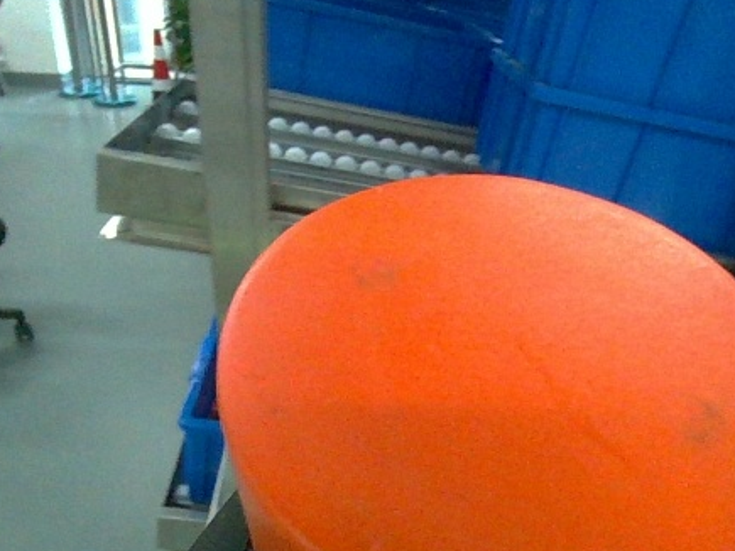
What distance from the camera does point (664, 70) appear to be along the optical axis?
0.781 m

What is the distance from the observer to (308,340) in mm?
65

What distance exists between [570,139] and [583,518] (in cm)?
80.6

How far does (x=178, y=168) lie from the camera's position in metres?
0.759

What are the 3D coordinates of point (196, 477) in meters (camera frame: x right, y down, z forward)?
(-0.262, 0.311, 1.025)

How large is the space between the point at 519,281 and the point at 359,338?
18mm

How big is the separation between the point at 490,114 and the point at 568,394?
3.329 ft

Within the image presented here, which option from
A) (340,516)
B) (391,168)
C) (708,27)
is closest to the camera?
(340,516)

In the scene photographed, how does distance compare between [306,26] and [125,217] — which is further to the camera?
[306,26]

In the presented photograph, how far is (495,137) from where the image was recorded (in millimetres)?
977

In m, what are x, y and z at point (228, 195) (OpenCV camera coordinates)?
(-0.144, -0.083, 0.722)

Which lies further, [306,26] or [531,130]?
[306,26]

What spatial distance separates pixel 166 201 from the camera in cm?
77.5

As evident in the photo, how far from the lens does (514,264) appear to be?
0.228 feet

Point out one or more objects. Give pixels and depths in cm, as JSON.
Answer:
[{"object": "steel post", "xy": [227, 109], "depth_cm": 68.4}, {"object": "large orange cylinder", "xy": [519, 443], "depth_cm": 6.0}]

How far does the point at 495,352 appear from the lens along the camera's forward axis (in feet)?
0.214

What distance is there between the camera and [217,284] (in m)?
0.762

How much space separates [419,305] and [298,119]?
1.138 m
